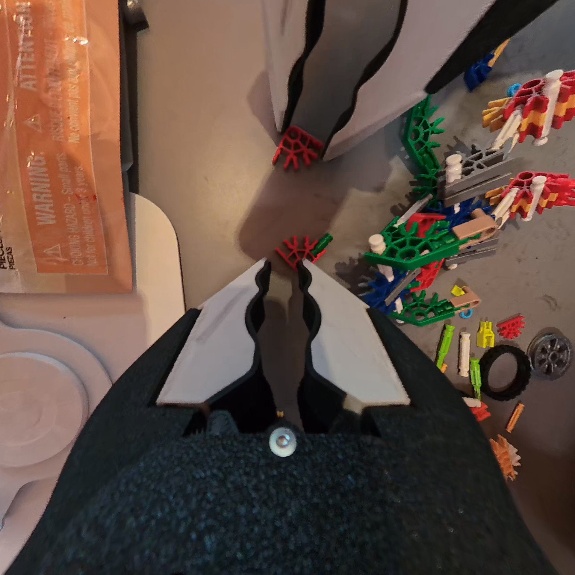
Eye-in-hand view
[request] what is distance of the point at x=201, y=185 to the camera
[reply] Approx. 14.3 cm
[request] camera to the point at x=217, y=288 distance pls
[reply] Approx. 15.0 cm
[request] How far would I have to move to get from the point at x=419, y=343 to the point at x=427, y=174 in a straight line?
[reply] Approx. 11.8 cm
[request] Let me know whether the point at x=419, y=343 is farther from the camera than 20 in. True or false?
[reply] False
